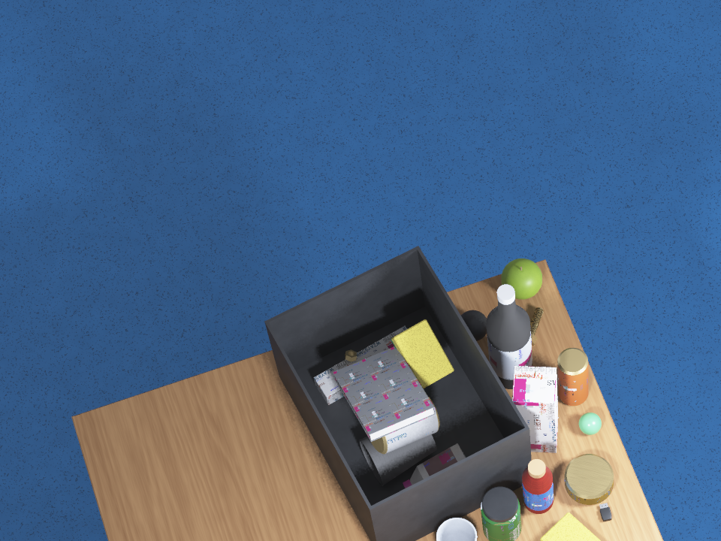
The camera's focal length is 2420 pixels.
- the can at (x=573, y=376) depth estimate: 4.18 meters
- viewer distance to the spot at pixel (x=532, y=482): 4.10 meters
- the sponge at (x=423, y=353) / the box at (x=538, y=404) distance: 0.24 meters
- the sponge at (x=423, y=353) or the spot at pixel (x=108, y=121) in front: the sponge at (x=423, y=353)
